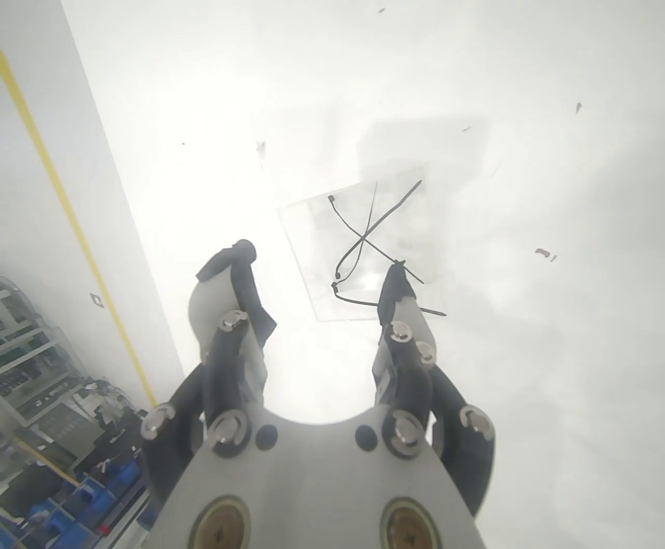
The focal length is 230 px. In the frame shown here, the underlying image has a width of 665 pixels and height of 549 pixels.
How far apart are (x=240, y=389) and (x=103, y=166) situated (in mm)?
1729

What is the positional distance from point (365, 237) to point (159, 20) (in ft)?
0.722

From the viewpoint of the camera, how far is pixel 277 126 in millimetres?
173

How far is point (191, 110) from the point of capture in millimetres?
193

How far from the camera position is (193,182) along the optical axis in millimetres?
224

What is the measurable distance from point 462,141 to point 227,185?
0.184 m

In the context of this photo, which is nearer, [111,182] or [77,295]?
[111,182]

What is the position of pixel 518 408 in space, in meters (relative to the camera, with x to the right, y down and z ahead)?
(0.172, 0.118, 0.202)

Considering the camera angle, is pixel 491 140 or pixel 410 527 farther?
pixel 491 140

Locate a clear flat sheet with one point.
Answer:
(306, 229)

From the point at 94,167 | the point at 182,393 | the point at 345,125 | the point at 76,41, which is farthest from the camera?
the point at 94,167

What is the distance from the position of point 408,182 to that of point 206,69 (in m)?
0.172

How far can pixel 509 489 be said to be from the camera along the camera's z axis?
248 mm

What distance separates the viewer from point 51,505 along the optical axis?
3.083m

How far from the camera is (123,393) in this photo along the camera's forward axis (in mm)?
2884

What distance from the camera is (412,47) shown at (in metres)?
0.128

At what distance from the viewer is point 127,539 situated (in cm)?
380.1

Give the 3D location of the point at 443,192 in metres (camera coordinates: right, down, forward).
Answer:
(0.081, -0.053, 0.152)
